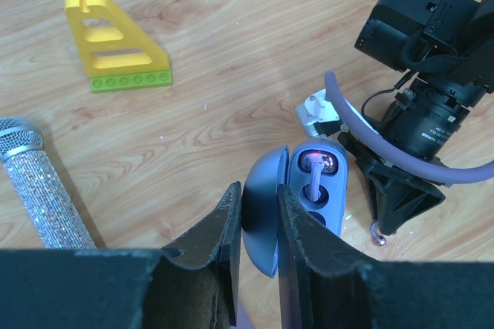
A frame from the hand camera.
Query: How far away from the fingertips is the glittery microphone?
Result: 31.4 centimetres.
